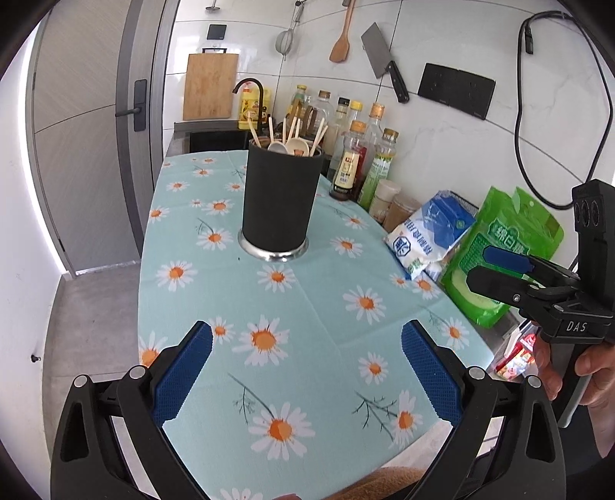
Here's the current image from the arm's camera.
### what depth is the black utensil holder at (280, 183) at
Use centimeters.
29 centimeters

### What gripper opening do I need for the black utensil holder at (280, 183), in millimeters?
99 millimeters

